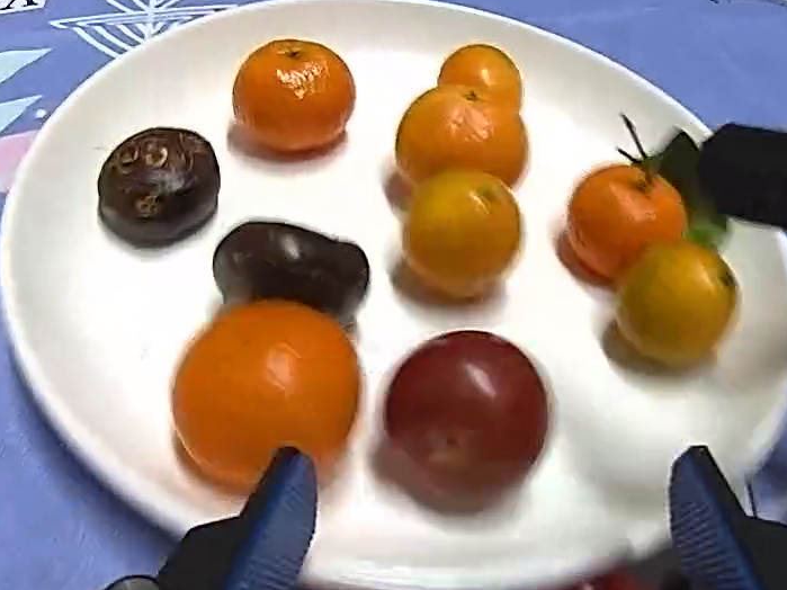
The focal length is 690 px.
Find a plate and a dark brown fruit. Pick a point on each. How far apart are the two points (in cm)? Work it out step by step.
Plate: at (104, 316), depth ≈ 17.9 cm
Dark brown fruit: at (260, 261), depth ≈ 16.3 cm
Gap across the image ≈ 5.8 cm
Depth gap = 17.9 − 16.3 = 1.6 cm
Straight-line distance = √(gap across the image² + depth gap²) = √(5.8² + 1.6²) = 6.0 cm
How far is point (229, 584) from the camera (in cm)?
8.1
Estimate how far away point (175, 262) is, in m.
0.202
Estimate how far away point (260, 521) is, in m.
0.095
